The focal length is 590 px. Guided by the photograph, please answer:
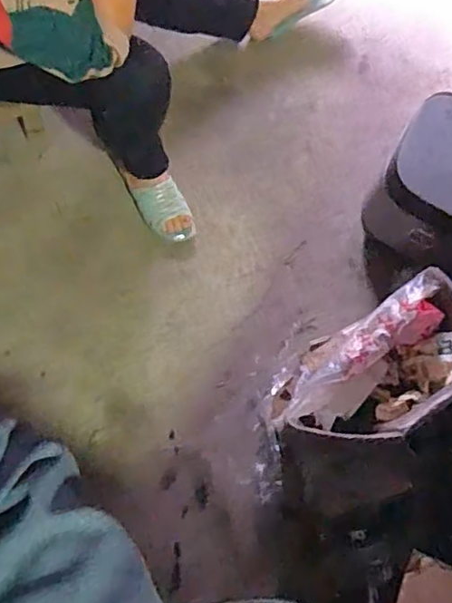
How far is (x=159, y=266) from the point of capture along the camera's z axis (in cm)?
121.4

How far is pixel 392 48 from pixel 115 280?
1.00 m

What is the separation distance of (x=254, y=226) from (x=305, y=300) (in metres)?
0.20

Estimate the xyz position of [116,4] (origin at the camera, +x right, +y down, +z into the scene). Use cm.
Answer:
(-16.1, -43.7, 81.8)

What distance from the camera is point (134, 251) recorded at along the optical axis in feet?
4.00

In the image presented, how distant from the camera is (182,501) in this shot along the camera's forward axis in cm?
103.6

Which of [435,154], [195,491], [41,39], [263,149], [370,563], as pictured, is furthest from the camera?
[263,149]

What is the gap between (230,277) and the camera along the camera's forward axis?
4.042 feet

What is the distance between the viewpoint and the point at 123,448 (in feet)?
3.49

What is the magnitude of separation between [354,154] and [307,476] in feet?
2.49

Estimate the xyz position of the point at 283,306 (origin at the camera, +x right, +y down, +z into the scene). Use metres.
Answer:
(0.119, 0.008, 1.236)

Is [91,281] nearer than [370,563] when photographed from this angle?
No

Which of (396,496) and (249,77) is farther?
(249,77)

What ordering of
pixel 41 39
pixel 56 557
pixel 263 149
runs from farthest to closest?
pixel 263 149
pixel 41 39
pixel 56 557

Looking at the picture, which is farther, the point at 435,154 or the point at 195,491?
the point at 435,154

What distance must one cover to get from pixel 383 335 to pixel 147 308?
455 mm

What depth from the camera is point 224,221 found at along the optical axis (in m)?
1.29

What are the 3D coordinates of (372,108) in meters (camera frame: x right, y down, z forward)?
(0.370, -0.492, 1.477)

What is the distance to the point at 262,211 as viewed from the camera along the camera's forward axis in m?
1.31

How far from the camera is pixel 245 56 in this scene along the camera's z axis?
1.48 m

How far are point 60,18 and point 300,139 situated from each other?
0.82 metres

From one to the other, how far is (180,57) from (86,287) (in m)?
0.67

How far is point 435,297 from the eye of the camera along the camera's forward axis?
41.68 inches
